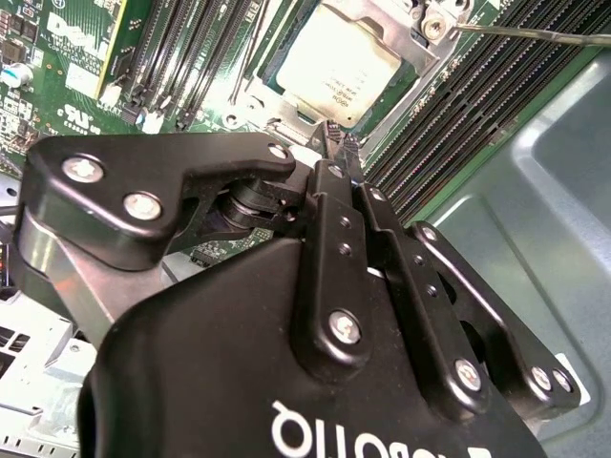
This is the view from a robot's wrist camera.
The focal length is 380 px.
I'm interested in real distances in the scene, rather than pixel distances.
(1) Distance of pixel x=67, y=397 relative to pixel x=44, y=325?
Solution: 2.3 inches
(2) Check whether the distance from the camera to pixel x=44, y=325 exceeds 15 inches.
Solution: No
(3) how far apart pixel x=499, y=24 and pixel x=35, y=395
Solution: 10.9 inches
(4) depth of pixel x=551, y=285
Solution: 5.3 inches
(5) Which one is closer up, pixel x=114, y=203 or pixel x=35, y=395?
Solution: Pixel x=114, y=203
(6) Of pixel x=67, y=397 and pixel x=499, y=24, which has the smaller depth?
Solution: Pixel x=499, y=24
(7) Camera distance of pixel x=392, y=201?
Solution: 8.1 inches
